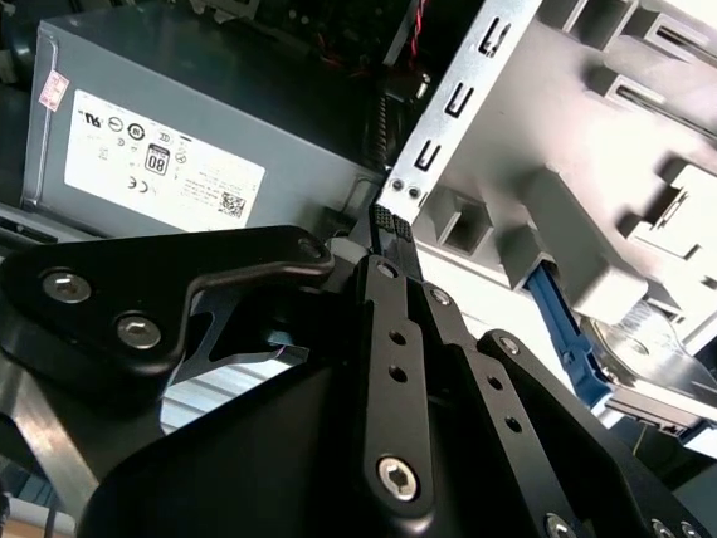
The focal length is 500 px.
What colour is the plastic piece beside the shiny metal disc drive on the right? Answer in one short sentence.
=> The plastic piece is blue.
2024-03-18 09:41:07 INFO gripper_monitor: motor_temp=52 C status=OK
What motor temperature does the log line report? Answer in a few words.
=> 52 C
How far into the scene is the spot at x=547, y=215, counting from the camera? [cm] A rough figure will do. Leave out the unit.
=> 33
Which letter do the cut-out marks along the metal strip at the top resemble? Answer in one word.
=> U
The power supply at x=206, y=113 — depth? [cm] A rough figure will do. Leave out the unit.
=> 19
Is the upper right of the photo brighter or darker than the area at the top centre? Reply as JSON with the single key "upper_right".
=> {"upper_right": "brighter"}
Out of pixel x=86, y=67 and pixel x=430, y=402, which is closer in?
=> pixel x=430, y=402
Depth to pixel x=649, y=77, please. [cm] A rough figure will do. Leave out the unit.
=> 32
